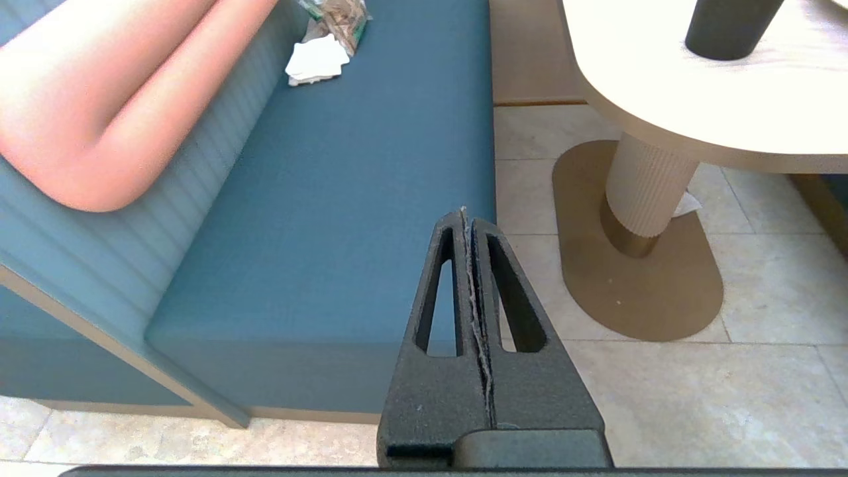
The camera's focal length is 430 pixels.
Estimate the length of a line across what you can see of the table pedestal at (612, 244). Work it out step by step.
Actual span ≈ 39.5 cm
Endpoints: (560, 255), (700, 226)
Span in pixels = sqrt((700 - 560)^2 + (255 - 226)^2) = 143 px
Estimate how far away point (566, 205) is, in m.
1.270
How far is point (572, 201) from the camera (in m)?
1.278
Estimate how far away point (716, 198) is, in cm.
122.6
